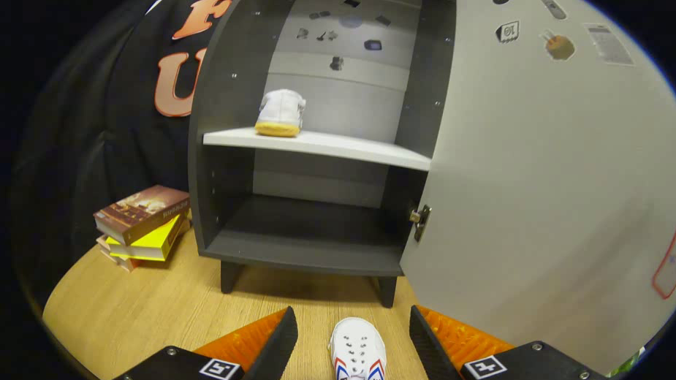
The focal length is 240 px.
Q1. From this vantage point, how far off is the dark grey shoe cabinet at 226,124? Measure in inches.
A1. 14.5 in from the camera.

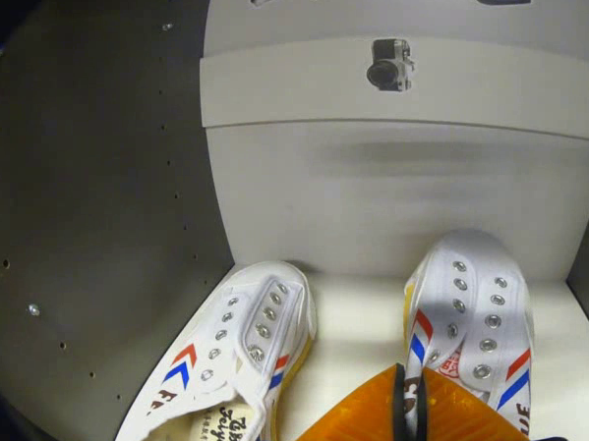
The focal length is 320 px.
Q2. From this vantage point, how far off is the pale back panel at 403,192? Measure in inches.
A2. 9.5 in from the camera.

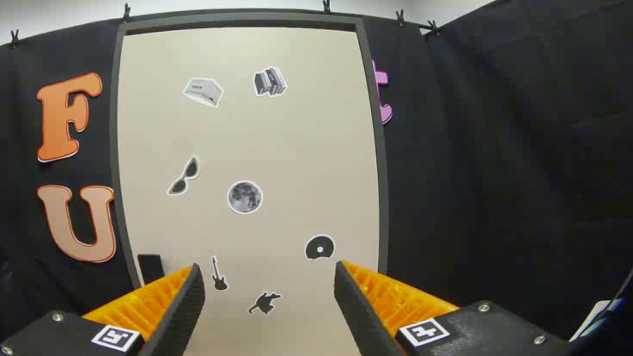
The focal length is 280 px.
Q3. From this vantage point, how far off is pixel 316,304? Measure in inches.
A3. 15.0 in from the camera.

